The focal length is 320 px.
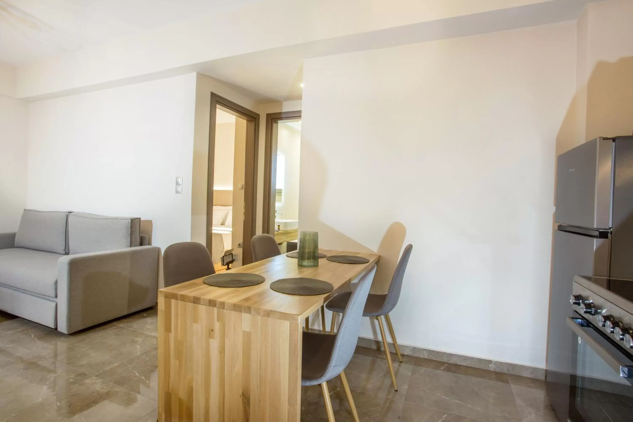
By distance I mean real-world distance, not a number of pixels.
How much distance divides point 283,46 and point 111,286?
250 cm

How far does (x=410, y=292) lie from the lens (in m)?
2.49

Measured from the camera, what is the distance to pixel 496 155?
2270 millimetres

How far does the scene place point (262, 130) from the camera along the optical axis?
4.18 m

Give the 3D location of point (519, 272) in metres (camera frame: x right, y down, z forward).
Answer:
(1.38, 0.42, 2.22)

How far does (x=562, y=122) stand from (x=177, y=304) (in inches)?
99.0

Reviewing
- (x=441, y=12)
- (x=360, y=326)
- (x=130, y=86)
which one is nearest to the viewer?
(x=441, y=12)

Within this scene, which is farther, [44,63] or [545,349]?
[44,63]

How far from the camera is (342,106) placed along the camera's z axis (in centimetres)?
271

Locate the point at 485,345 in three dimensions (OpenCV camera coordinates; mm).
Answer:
(1188, 947, 2287)

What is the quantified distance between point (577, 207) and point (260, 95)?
3294mm

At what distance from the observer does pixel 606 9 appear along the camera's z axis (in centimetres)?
192

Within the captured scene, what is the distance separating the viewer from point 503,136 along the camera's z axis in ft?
7.39

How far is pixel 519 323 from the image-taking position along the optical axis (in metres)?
2.21

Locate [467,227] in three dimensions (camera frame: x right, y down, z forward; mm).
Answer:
(1087, 116, 2336)

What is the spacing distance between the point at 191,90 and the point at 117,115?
3.66 ft

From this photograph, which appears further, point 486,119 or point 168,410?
point 486,119

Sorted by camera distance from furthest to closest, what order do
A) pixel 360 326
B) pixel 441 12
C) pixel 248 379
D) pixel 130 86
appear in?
1. pixel 130 86
2. pixel 360 326
3. pixel 441 12
4. pixel 248 379

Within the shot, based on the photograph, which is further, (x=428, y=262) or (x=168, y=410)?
(x=428, y=262)

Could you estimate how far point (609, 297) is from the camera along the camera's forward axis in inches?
44.8

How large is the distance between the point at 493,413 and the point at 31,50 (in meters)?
5.50

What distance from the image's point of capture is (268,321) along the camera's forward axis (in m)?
1.19

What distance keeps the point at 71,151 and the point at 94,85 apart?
96 cm
